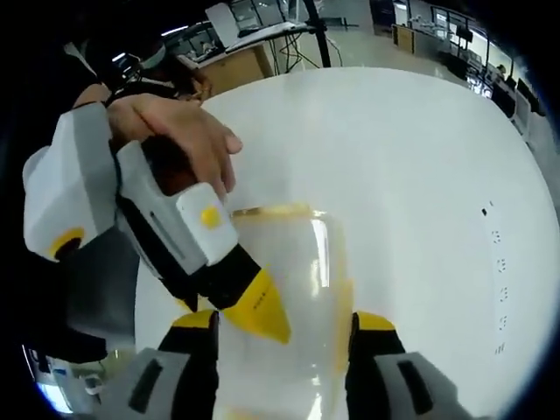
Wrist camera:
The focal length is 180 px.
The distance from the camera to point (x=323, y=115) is 28.4 centimetres.
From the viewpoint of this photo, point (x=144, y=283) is 24.9 centimetres away.
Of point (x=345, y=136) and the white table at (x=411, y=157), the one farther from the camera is point (x=345, y=136).
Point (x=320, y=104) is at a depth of 30.2 centimetres.
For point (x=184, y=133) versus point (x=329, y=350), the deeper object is point (x=329, y=350).
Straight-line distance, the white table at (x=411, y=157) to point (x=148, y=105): 30.3 centimetres.
